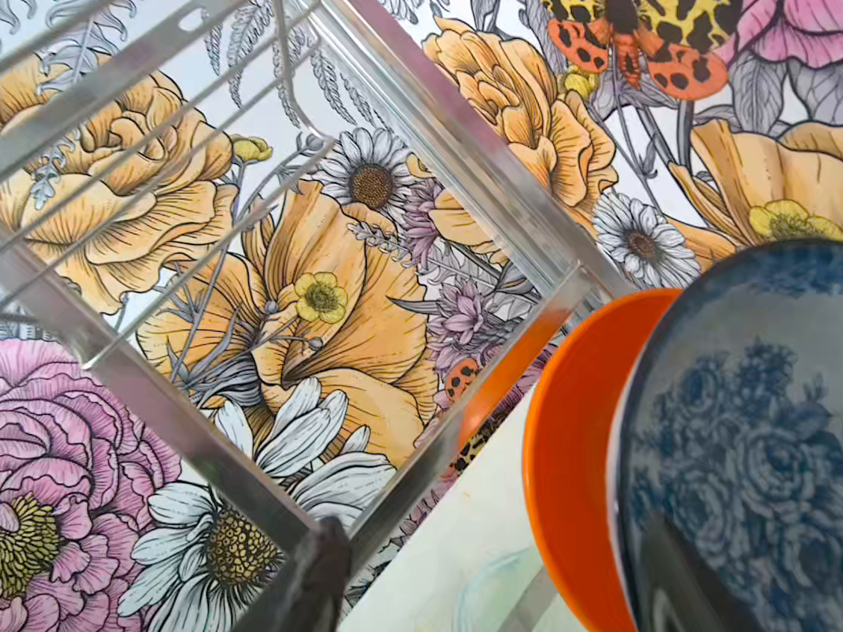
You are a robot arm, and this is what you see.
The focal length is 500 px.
left or right of the gripper, the blue-white bowl located at (836, 462)?
right
Determine the axial distance between the fingertips and the blue-white bowl located at (836, 462).
4.6 centimeters
